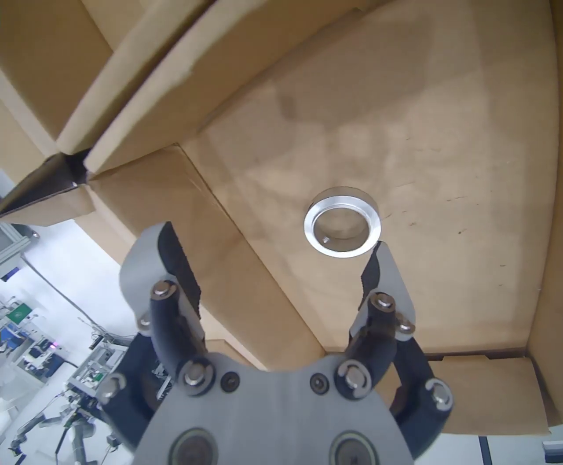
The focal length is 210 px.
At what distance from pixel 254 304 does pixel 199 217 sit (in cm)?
9.2

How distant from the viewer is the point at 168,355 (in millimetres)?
64

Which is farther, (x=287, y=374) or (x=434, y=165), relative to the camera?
(x=434, y=165)

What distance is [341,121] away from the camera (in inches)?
4.44

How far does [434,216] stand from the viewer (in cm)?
12.9

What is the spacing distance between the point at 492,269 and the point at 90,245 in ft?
7.677

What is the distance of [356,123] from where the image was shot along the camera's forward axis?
11.1 cm

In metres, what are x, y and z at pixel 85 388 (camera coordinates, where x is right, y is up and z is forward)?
(-2.579, -2.083, 2.616)

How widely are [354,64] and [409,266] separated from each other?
0.448 feet

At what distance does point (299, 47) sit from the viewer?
0.098 m

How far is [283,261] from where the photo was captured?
192 mm

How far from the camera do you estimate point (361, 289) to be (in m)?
0.186

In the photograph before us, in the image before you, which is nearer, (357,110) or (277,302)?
(357,110)

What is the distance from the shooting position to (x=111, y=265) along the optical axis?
72.04 inches

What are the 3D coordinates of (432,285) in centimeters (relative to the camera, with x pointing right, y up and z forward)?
(12.4, -3.9, 16.1)

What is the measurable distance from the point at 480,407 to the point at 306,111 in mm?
273

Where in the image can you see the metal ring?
(340, 249)
